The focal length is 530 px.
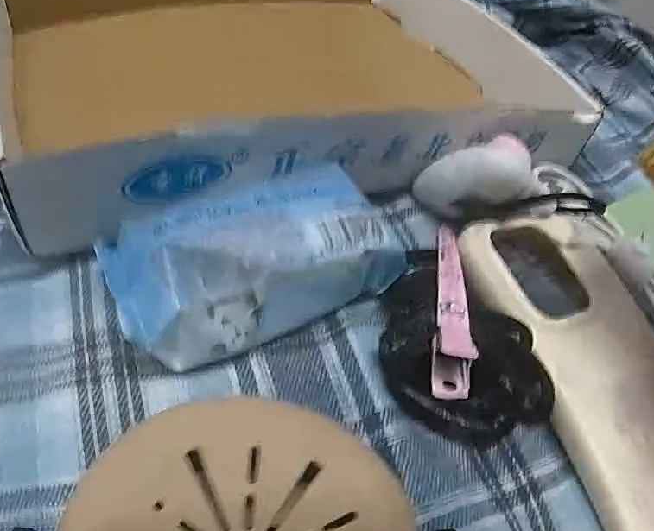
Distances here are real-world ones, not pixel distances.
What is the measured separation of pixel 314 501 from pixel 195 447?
1.12 inches

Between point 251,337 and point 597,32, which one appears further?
point 597,32

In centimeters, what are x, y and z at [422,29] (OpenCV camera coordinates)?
(6.3, -14.8, 30.5)

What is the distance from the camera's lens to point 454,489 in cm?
12.8

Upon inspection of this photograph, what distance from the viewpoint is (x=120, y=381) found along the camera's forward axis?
129 millimetres

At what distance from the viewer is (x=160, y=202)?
0.147 metres

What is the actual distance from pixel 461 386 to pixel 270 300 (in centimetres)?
5.2

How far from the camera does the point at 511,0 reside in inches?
13.86

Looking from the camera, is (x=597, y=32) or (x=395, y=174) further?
(x=597, y=32)

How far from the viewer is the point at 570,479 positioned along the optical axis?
139 millimetres

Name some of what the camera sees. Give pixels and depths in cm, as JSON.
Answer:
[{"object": "cream phone case", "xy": [625, 430], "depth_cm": 14.1}, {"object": "blue tissue pack", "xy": [244, 266], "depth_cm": 12.9}, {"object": "cardboard box", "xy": [236, 59], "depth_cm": 24.2}, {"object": "pink clip", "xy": [452, 318], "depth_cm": 13.6}]

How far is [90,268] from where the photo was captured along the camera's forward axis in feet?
0.491

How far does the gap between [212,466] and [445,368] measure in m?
0.060

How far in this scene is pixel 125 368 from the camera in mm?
131

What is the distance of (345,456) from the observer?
11.2 cm

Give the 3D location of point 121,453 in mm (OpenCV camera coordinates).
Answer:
(-44, 39, 102)

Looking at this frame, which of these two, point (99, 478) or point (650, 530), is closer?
point (99, 478)

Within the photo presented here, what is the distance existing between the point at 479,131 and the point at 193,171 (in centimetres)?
10.7
